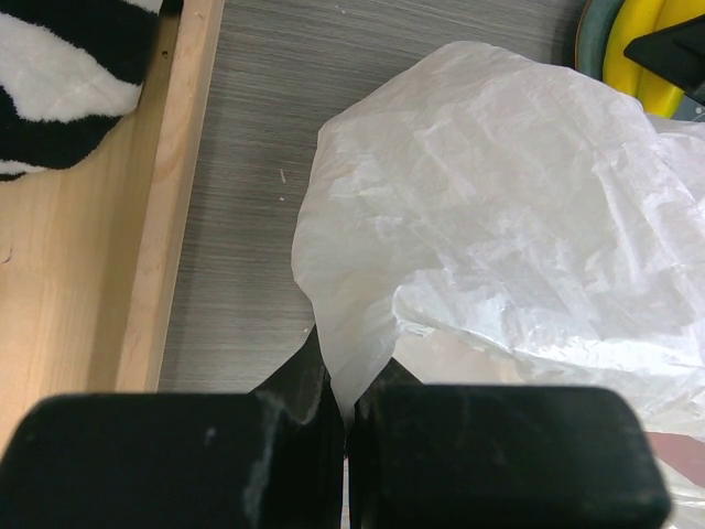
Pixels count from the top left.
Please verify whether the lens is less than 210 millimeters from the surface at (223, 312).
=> no
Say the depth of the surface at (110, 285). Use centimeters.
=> about 29.2 centimeters
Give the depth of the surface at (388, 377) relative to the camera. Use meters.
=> about 0.089 meters
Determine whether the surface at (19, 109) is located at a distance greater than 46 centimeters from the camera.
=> no
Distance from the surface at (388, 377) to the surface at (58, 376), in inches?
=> about 11.2 inches
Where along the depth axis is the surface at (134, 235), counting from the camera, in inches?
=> about 11.7 inches
